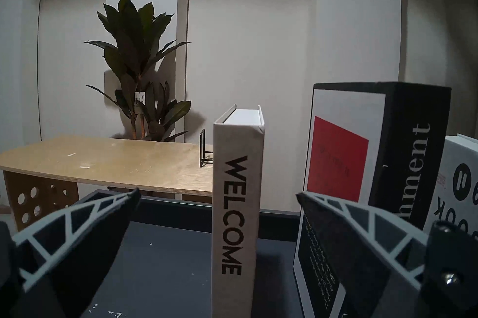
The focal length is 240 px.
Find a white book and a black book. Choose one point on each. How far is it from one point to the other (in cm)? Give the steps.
White book: pixel (239, 130), depth ≈ 13.8 cm
Black book: pixel (376, 140), depth ≈ 14.2 cm
Offset in the image plane ≈ 8.7 cm
Depth offset = 14.2 - 13.8 = 0.4 cm
Total distance = √(offset in the image plane² + depth offset²) = √(8.7² + 0.4²) = 8.7 cm
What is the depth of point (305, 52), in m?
1.51
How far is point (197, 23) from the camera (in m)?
1.57
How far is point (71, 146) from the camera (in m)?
1.23
